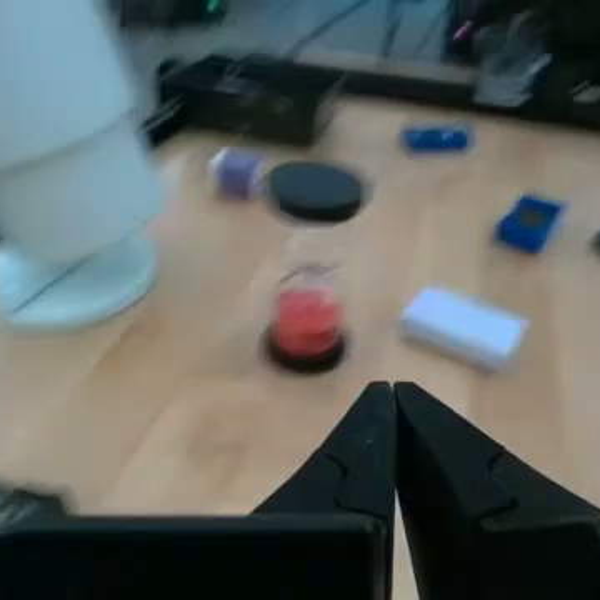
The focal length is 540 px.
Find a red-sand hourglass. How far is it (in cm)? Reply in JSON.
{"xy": [317, 192], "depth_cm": 22.6}
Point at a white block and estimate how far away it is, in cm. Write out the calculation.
Pixel: (450, 322)
Edges: (408, 306), (515, 347)
Size in the image = sqrt((515 - 408)^2 + (347 - 306)^2) = 115 px
Actual size ≈ 6.1 cm
Distance from the camera = focal length * actual size / size in the image = 540 * 6.1 / 115 = 28.6 cm
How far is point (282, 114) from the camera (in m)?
0.48
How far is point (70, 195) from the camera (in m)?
0.26
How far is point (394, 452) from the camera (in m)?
0.08
